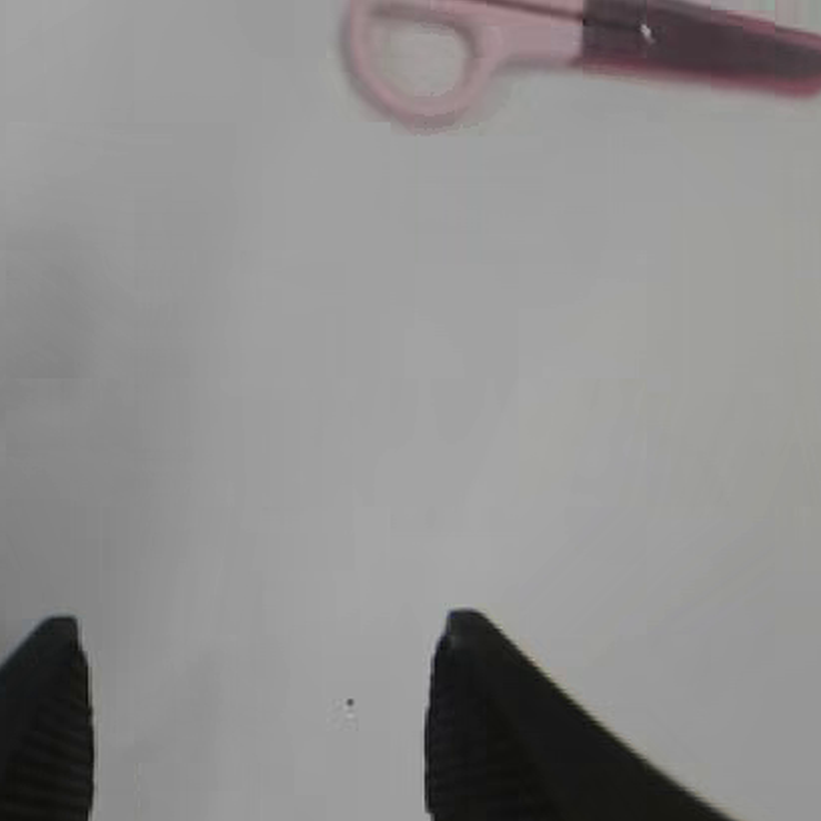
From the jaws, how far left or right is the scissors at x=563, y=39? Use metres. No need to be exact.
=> Looks like 0.07 m right.
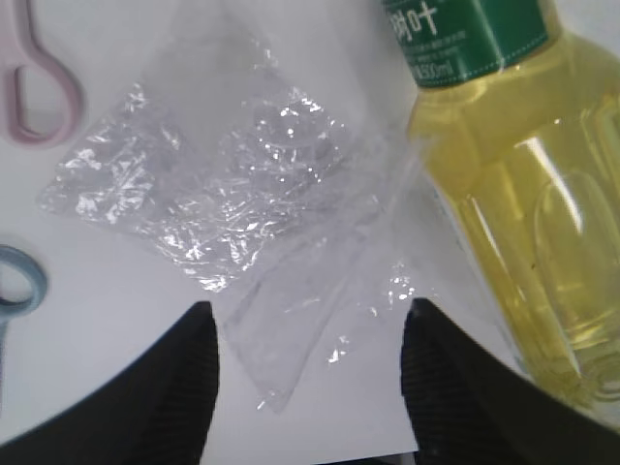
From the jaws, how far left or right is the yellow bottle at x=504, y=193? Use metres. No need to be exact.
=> Looks like 0.05 m right.
